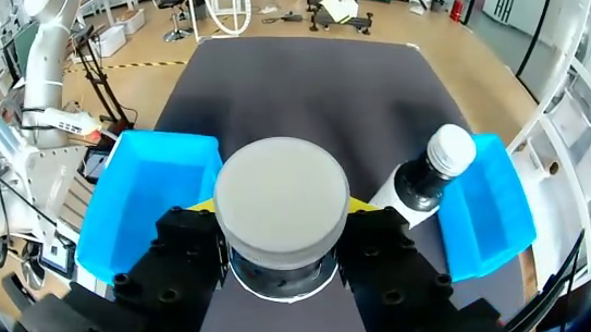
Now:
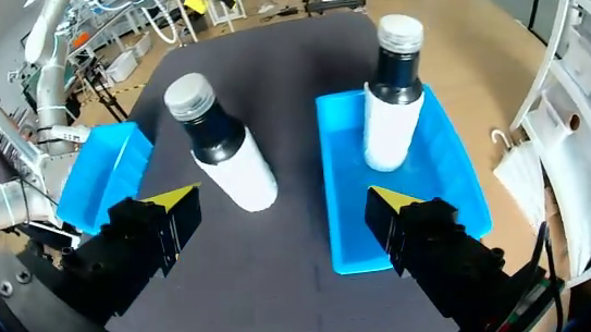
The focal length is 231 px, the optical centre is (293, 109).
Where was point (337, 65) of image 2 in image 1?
[413, 103]
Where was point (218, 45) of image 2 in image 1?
[275, 48]
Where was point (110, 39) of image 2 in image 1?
[99, 9]
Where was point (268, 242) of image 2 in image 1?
hidden
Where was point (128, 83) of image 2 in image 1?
[114, 60]
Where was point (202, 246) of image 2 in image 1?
[333, 290]
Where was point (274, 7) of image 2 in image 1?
[278, 10]
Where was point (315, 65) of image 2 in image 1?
[394, 99]
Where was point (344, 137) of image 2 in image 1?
hidden
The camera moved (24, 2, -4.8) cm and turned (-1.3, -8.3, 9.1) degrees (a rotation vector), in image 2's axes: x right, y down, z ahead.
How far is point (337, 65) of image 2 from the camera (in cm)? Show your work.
Match in image 1: (413, 103)
Lens distortion: too large to triangulate
Depth by eye ≈ 47.9 cm
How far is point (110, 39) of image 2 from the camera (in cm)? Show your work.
Match in image 1: (99, 9)
Lens distortion: too large to triangulate
Depth by eye ≈ 356.3 cm
